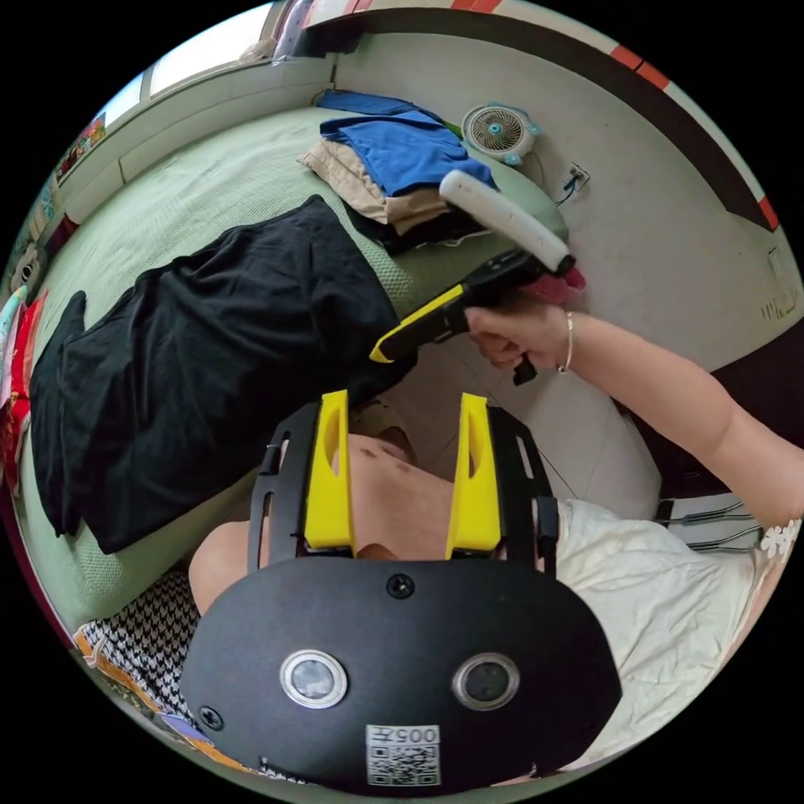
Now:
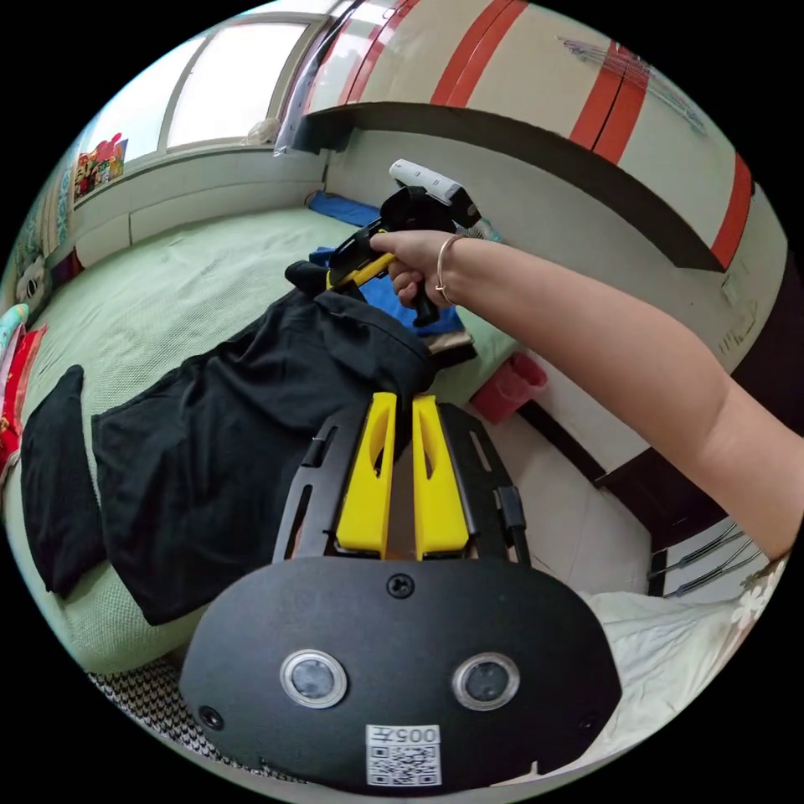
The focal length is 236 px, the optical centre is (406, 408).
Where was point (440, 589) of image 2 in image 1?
on the gripper
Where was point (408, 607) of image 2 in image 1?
on the gripper
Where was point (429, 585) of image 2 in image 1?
on the gripper
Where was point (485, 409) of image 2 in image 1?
hidden
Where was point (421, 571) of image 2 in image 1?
on the gripper
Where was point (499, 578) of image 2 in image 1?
on the gripper
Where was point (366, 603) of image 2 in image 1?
on the gripper
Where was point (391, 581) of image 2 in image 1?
on the gripper
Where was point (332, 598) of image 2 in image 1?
on the gripper
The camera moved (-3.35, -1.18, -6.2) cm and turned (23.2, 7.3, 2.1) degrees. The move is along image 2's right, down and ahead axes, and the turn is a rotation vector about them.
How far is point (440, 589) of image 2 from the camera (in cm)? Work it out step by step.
In image 1: it moves with the camera, so can't triangulate
Estimated depth ≈ 4.7 cm
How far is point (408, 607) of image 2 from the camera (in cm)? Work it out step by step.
In image 1: it moves with the camera, so can't triangulate
Estimated depth ≈ 4.3 cm
